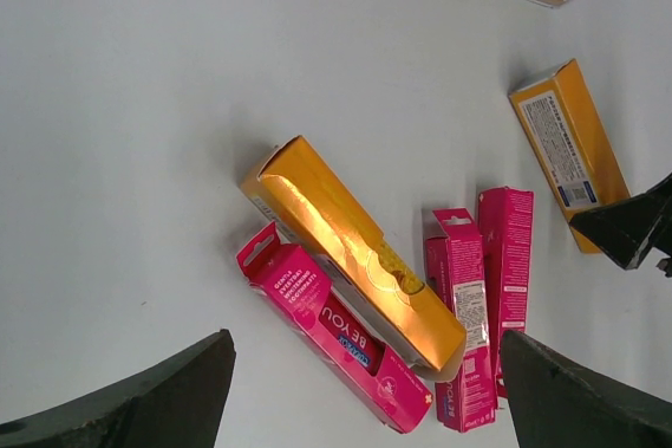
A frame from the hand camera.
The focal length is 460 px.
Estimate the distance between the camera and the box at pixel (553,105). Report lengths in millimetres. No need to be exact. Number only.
403
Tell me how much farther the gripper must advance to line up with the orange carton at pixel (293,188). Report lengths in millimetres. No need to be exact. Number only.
136
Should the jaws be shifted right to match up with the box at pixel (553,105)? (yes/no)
yes
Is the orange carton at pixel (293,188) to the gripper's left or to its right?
left
